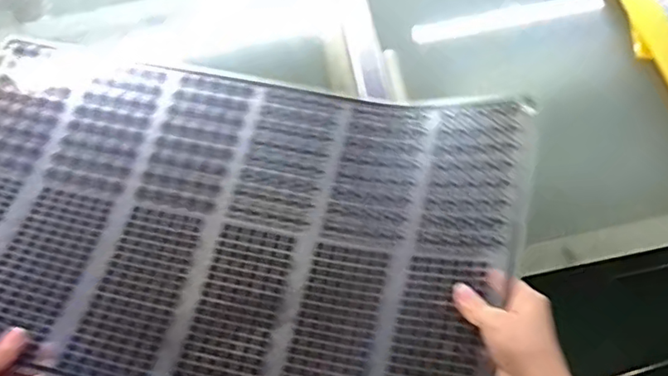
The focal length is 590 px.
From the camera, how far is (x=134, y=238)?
0.628 m

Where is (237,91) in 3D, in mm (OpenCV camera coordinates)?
(-108, -110, 687)

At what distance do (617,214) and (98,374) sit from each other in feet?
1.738

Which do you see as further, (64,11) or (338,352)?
(64,11)

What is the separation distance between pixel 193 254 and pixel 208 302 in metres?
0.055

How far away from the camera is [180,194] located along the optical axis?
25.34 inches

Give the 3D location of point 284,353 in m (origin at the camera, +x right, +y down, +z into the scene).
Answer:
(-0.046, 0.159, 0.567)

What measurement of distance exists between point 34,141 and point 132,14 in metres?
0.209

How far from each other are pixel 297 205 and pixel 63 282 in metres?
0.244

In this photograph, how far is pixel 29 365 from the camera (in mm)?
549

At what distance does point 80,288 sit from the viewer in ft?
1.972

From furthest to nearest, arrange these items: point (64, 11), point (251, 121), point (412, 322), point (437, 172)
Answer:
point (64, 11) > point (251, 121) > point (437, 172) > point (412, 322)

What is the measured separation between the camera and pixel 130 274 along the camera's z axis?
0.611 m

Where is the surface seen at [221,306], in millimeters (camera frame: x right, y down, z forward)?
(-109, 118, 590)

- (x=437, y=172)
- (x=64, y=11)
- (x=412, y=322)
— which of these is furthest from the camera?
(x=64, y=11)

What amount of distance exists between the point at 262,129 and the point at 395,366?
0.297 meters

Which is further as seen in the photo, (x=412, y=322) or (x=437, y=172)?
(x=437, y=172)

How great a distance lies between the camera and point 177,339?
1.899 feet

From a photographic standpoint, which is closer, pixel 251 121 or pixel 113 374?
pixel 113 374

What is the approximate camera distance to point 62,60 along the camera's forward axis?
773mm

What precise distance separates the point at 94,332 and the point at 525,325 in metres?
0.399

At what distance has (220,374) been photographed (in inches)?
22.20

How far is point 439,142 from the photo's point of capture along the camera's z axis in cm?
61.2
